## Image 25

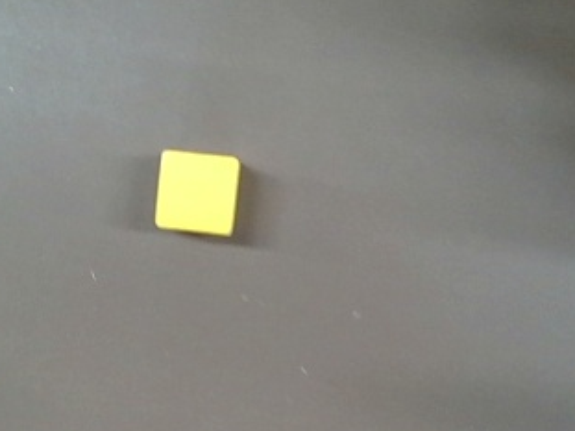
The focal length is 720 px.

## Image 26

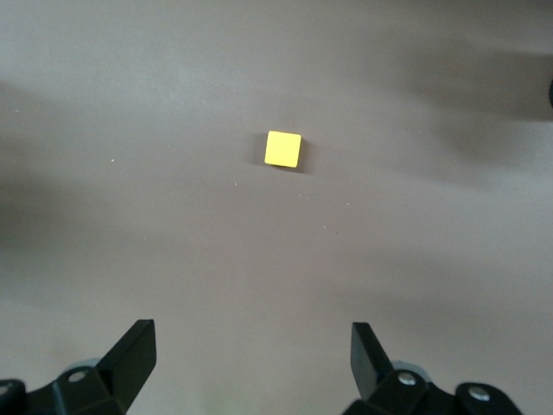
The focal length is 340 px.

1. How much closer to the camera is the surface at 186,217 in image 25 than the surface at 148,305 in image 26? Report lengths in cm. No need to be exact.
15
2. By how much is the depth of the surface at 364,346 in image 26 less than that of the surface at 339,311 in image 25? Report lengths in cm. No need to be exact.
38
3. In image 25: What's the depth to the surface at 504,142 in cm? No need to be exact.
51
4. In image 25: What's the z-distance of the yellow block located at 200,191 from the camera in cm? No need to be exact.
47
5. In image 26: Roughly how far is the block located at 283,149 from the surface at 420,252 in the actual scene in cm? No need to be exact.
29
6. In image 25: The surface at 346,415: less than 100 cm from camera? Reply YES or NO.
YES
